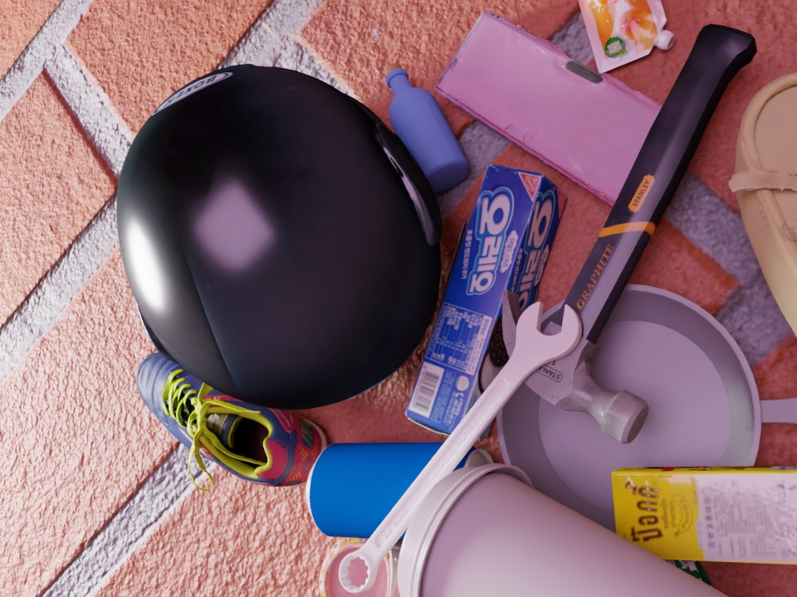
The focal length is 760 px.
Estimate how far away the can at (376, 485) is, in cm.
63.2
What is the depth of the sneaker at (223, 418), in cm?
71.8
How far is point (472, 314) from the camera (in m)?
0.612
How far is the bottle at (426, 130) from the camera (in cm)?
70.3
